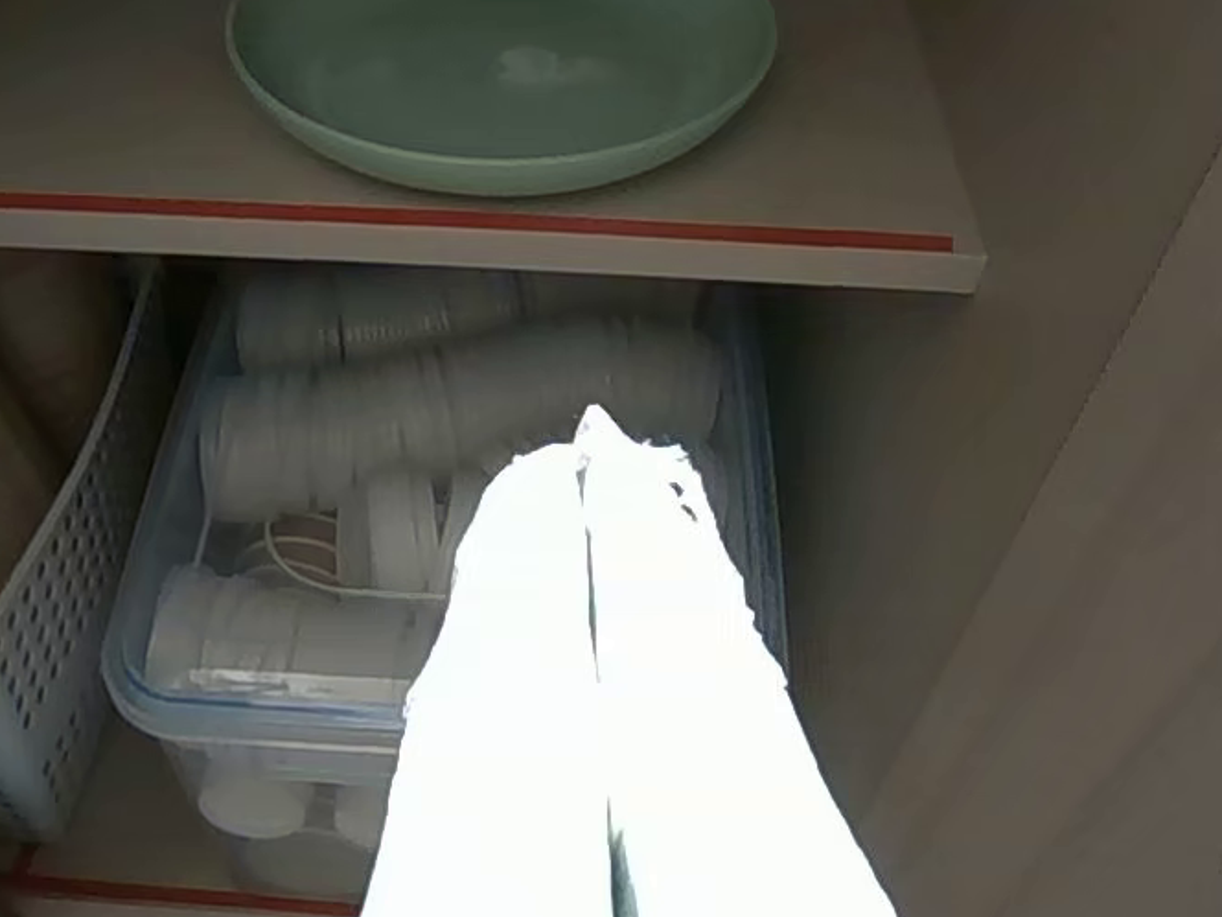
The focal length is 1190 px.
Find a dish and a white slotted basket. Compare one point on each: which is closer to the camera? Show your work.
Dish: at (503, 39), depth ≈ 47.2 cm
White slotted basket: at (13, 645), depth ≈ 59.7 cm
Depths: 47.2 < 59.7
Closer to the camera: dish
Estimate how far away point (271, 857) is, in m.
0.64
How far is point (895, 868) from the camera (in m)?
0.44
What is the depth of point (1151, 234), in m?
0.28
